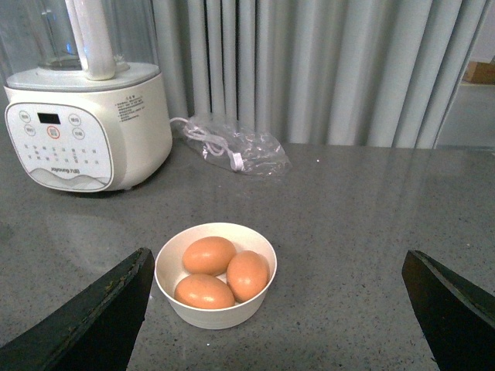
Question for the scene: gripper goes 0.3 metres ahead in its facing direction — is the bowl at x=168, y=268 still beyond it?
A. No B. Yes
A
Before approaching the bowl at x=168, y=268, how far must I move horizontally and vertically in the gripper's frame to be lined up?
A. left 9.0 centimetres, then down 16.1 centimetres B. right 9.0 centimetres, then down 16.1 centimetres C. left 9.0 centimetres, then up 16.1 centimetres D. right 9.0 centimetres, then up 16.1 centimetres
A
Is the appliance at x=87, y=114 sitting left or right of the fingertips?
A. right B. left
B
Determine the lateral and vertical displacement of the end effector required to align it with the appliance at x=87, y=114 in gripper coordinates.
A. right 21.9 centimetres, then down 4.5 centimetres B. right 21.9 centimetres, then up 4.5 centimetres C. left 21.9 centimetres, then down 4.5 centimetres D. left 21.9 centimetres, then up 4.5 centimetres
C
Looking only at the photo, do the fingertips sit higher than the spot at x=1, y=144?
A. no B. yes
A
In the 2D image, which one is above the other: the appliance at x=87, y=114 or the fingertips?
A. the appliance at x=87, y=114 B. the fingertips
A
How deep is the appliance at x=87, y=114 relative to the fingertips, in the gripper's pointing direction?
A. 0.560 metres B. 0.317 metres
B
